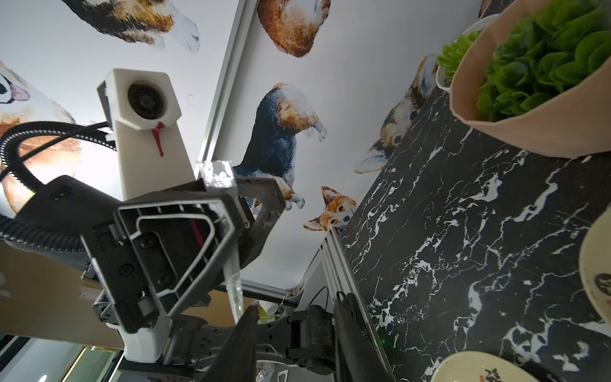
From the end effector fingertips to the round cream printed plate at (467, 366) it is 28.4 cm.
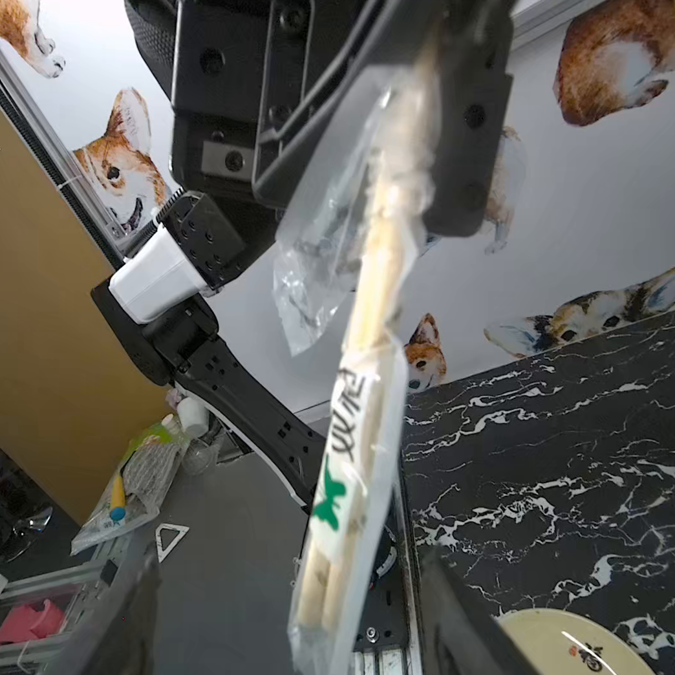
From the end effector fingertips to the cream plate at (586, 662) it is 42.3 cm.
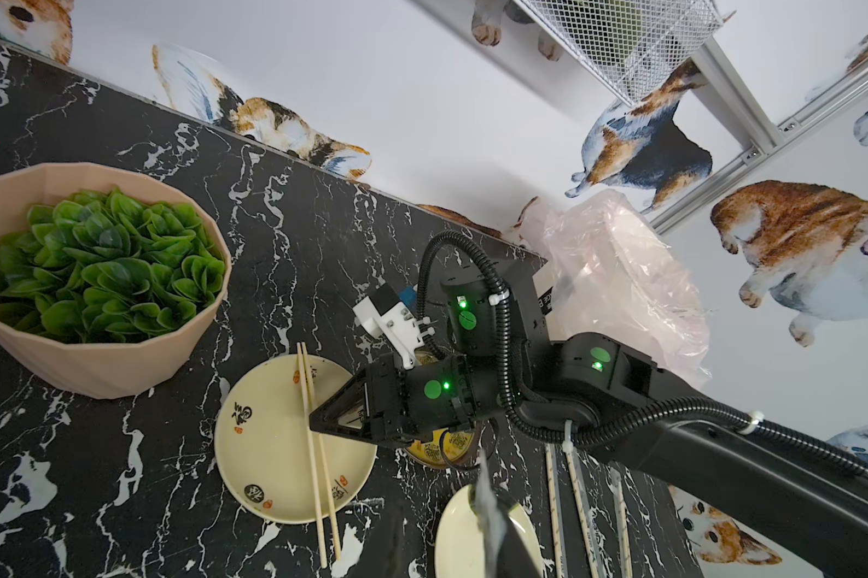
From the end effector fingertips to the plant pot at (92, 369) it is 25.9 cm.
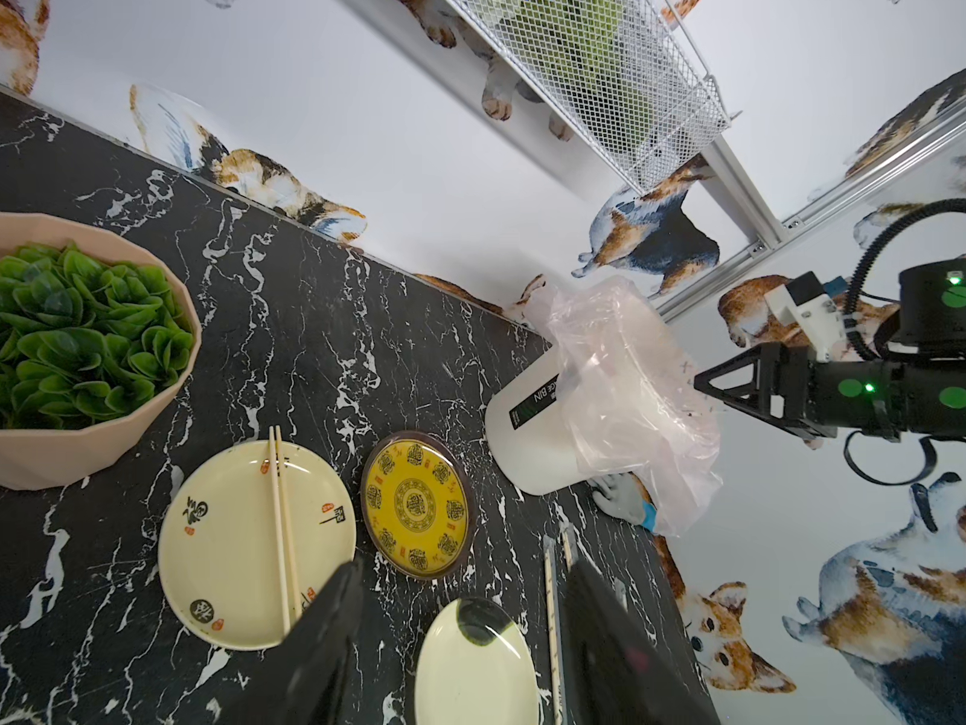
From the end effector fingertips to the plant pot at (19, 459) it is 26.3 cm.
